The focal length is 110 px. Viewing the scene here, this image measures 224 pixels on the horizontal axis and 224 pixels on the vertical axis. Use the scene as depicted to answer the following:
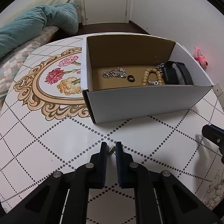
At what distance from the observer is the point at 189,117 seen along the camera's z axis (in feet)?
0.495

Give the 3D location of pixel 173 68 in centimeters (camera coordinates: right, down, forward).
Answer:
(11.8, -8.5, 16.5)

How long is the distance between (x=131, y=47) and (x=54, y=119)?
17.5cm

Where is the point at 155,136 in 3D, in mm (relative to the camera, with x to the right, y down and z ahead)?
(61, 33, 135)

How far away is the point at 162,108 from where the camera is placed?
134 millimetres

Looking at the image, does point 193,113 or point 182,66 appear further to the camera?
point 193,113

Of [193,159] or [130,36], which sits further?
[130,36]

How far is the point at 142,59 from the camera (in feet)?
0.616

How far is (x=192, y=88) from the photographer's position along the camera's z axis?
0.314 feet

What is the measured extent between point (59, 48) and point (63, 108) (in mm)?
219

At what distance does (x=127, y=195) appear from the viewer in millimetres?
98

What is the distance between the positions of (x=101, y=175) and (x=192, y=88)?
12.9 cm

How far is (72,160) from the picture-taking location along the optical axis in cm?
11.7

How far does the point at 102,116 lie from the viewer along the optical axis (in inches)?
4.92

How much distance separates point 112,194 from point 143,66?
228mm

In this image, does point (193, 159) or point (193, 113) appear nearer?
point (193, 159)

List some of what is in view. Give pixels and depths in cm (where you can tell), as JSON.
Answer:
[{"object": "black ring", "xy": [131, 78]}, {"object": "beaded bracelet", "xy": [151, 77]}, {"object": "silver chain", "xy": [113, 73]}, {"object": "black case", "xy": [171, 73], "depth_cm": 16.3}, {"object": "white cardboard box", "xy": [144, 101], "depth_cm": 10.8}]

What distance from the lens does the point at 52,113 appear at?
147 millimetres
